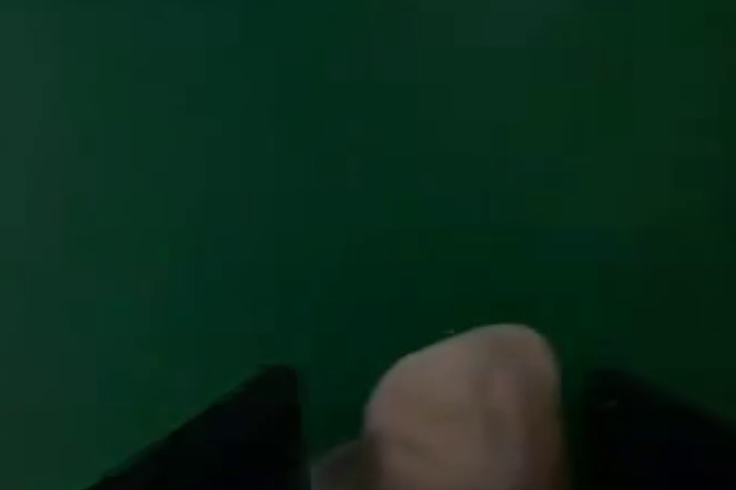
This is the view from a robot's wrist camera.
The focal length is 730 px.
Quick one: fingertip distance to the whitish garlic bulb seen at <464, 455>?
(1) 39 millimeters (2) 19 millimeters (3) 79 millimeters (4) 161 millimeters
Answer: 2
